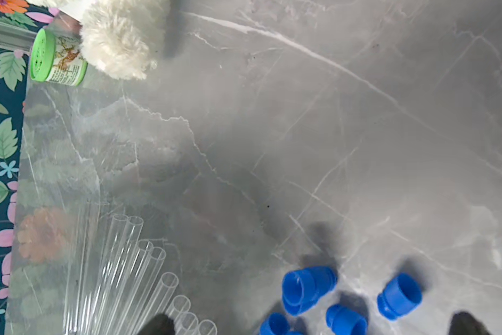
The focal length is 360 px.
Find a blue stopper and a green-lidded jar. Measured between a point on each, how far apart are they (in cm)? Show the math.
Blue stopper: pixel (399, 298), depth ≈ 17.0 cm
Green-lidded jar: pixel (58, 64), depth ≈ 48.7 cm
Gap across the image ≈ 40.8 cm
Depth gap = 48.7 - 17.0 = 31.7 cm
Total distance = √(gap across the image² + depth gap²) = √(40.8² + 31.7²) = 51.7 cm
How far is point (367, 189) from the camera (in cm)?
20.2
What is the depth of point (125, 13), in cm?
30.6
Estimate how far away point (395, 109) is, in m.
0.20
